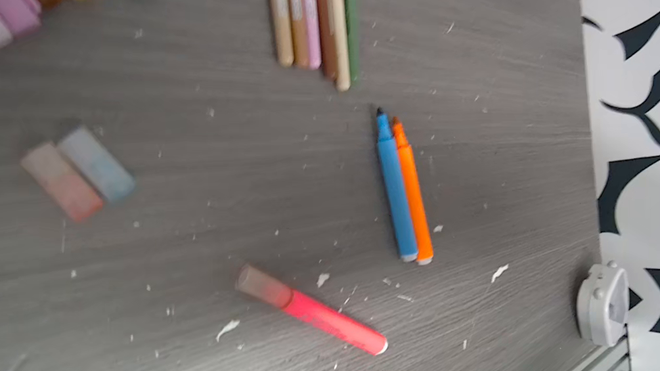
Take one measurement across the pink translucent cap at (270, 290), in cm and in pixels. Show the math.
Real size ≈ 3.7 cm
Edge pixels: (239, 274), (290, 300)
Apparent size = sqrt((290 - 239)^2 + (300 - 274)^2) = 57 px
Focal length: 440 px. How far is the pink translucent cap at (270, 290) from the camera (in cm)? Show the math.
Distance from the camera = focal length * real size / apparent size = 440 * 3.7 / 57 = 28.6 cm
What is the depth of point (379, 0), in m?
0.38
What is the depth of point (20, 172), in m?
0.21
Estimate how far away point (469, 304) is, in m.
0.45
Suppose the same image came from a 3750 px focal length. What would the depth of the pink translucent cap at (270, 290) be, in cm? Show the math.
Distance from the camera = focal length * real size / apparent size = 3750 * 3.7 / 57 = 243.4 cm
